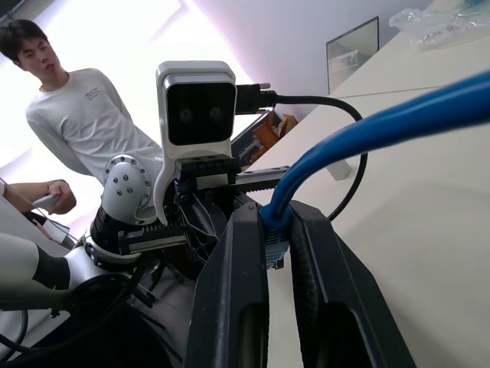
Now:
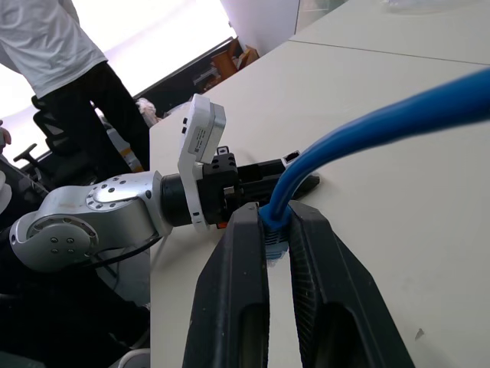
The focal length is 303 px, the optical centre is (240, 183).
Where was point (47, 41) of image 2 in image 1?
[114, 144]
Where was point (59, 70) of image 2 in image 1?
hidden
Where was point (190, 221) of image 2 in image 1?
hidden
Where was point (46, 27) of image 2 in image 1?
[113, 133]
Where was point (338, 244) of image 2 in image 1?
on the gripper
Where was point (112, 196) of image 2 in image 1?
moved
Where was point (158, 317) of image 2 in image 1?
out of view
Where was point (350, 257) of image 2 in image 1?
on the gripper
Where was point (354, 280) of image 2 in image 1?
on the gripper
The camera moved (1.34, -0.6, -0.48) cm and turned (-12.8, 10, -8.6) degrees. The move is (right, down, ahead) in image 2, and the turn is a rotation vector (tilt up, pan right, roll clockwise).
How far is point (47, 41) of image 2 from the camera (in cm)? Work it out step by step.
Same point in image 1: (114, 144)
Lens distortion: small
Corrected for the turn = (114, 144) rotated by (12.8, -10, 8.6) degrees = (49, 38)
Shift in y = 38 - 41 = -3 px, too small to triangulate
Depth by eye ≈ 105.4 cm
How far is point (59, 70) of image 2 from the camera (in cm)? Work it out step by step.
Same point in image 1: hidden, so can't triangulate
Depth by eye ≈ 108.8 cm
